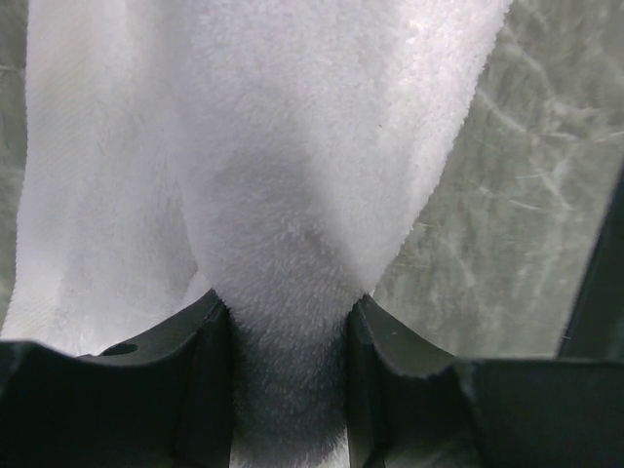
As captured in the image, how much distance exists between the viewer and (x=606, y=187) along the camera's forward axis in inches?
9.07

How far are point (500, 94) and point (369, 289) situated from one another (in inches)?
5.37

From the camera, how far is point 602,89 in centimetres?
20.4

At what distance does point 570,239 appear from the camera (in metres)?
0.235

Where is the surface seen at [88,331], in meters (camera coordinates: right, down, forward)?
(-0.086, 0.037, 0.146)

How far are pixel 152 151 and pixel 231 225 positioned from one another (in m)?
0.047

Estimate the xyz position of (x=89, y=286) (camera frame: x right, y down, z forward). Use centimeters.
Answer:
(-8.4, 1.9, 14.3)

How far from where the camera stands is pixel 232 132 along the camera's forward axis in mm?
91

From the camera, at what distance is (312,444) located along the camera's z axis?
0.110m

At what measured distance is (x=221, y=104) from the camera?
0.297ft

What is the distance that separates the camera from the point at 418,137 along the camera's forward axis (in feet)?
0.312

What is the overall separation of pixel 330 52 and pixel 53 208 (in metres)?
0.112

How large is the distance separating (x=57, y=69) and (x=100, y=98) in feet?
0.051

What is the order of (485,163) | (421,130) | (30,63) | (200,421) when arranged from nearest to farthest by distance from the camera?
(200,421)
(421,130)
(30,63)
(485,163)

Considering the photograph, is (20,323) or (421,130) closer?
(421,130)

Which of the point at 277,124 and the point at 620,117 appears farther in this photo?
the point at 620,117

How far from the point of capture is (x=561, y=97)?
198 mm

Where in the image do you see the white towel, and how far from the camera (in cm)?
[292, 145], 9.0 cm
